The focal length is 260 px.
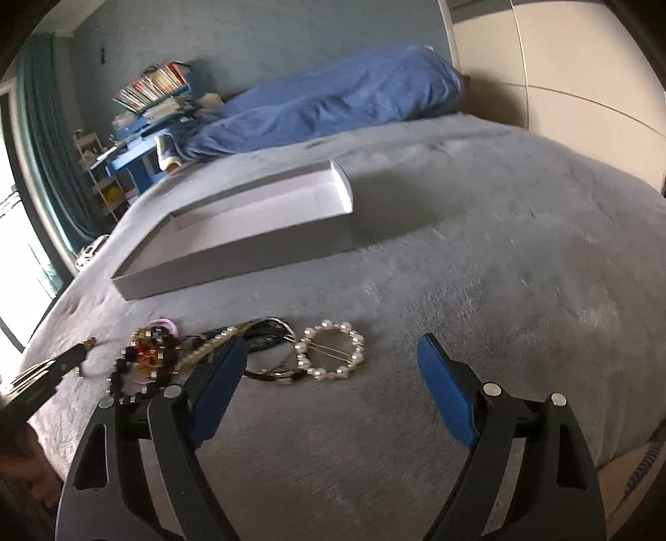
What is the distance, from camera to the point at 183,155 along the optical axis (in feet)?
3.058

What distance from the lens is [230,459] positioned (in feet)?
0.330

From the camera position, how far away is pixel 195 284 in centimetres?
23.5

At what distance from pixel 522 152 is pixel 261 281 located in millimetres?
531

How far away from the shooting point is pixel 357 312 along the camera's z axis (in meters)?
0.167

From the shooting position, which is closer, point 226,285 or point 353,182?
point 226,285

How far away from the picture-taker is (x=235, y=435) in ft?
0.368

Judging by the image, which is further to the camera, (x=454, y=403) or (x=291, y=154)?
(x=291, y=154)

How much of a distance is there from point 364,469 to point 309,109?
1107 mm

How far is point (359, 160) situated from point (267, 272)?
334 millimetres

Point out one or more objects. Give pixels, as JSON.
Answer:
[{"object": "pearl ring brooch", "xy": [333, 352]}]

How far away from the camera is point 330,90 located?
36.07 inches

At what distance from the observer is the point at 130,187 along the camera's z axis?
1.638 metres

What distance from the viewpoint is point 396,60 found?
2.549 feet

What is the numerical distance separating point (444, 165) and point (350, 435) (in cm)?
39.5

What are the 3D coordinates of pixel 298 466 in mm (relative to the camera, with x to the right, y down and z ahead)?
(-15, 91, 95)

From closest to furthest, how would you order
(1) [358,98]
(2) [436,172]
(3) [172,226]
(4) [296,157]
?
1. (2) [436,172]
2. (3) [172,226]
3. (4) [296,157]
4. (1) [358,98]

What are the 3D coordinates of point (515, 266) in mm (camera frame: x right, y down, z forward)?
(142, -5, 160)
